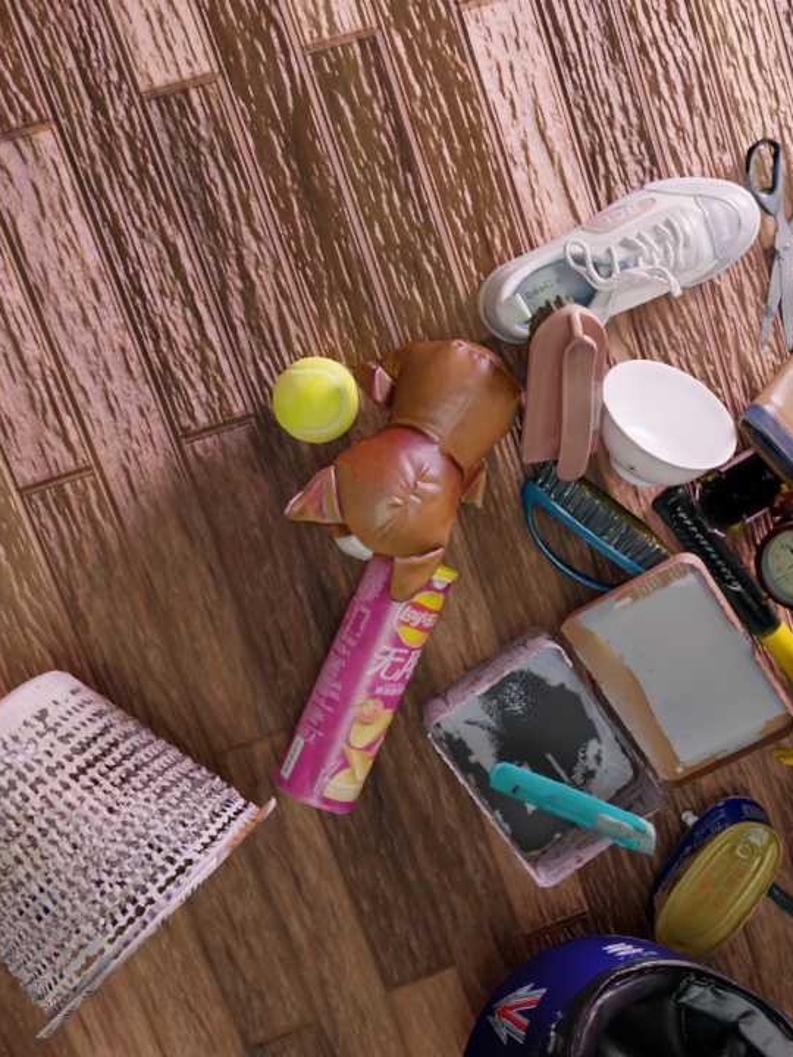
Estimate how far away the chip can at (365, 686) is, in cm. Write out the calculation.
Opposite edges: (440, 565), (330, 811)
Actual size across the line of sight ≈ 21.5 cm
Size in the image = sqrt((440 - 330)^2 + (811 - 565)^2) = 269 px
Focal length ≈ 1350 px
Distance from the camera = focal length * actual size / size in the image = 1350 * 21.5 / 269 = 107.9 cm
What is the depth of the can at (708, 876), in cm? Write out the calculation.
Opposite edges: (761, 806), (666, 946)
Actual size across the line of sight ≈ 14.6 cm
Size in the image = sqrt((761 - 666)^2 + (946 - 806)^2) = 169 px
Distance from the camera = focal length * actual size / size in the image = 1350 * 14.6 / 169 = 116.6 cm
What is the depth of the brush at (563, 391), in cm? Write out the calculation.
Opposite edges: (577, 304), (561, 479)
Actual size across the line of sight ≈ 13.4 cm
Size in the image = sqrt((577 - 561)^2 + (479 - 304)^2) = 176 px
Distance from the camera = focal length * actual size / size in the image = 1350 * 13.4 / 176 = 102.8 cm
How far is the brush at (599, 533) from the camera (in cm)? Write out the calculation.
Opposite edges: (527, 474), (650, 569)
Actual size across the line of sight ≈ 12.7 cm
Size in the image = sqrt((650 - 527)^2 + (569 - 474)^2) = 155 px
Distance from the camera = focal length * actual size / size in the image = 1350 * 12.7 / 155 = 110.6 cm
